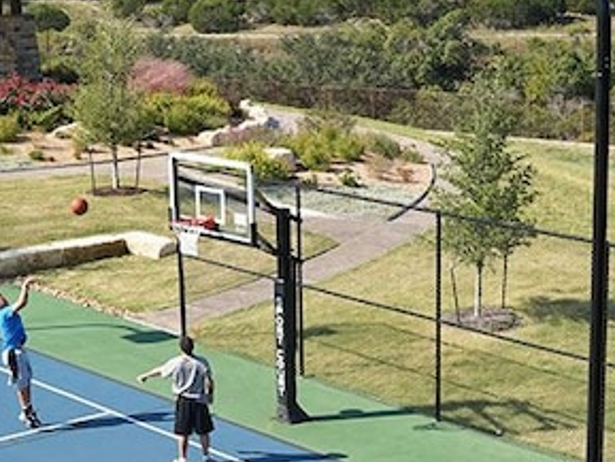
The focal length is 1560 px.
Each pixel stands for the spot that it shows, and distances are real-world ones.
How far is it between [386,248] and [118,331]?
6.50 meters

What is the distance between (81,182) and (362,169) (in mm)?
6686

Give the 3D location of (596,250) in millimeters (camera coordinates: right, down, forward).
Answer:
(2065, 139, 11404)

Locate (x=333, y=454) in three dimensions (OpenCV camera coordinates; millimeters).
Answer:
(309, 2718, 19036)

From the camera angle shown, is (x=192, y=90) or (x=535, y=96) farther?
(x=535, y=96)

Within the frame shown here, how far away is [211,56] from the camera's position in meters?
61.8

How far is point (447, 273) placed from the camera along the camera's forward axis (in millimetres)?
27864

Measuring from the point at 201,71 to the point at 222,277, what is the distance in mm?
32204

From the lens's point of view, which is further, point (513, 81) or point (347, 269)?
point (513, 81)

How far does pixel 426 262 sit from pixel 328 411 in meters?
7.85

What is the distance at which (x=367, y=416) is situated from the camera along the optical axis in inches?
806

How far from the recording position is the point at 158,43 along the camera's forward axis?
204 feet

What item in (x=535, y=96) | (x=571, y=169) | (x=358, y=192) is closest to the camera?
(x=358, y=192)

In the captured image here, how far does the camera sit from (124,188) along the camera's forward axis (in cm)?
3398

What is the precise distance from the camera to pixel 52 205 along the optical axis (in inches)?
1280

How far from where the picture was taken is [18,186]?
34.4 metres

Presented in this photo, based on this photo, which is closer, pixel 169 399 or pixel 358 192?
pixel 169 399

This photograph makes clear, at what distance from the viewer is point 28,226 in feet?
100

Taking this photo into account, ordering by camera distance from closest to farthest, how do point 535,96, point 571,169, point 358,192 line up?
point 358,192, point 571,169, point 535,96

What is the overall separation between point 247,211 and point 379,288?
632 cm

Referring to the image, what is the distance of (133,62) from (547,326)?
1344 centimetres

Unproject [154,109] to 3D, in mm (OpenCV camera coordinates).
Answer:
(-3906, -3100, 39698)

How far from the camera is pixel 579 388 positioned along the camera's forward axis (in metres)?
21.2
